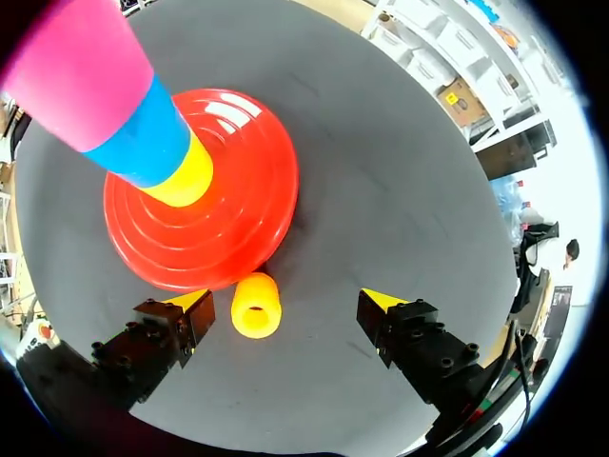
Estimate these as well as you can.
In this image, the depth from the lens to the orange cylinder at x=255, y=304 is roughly 10 centimeters.
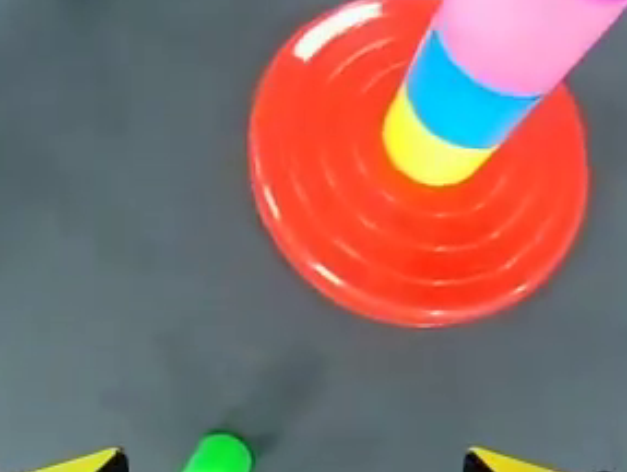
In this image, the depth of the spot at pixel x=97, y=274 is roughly 22 centimeters.
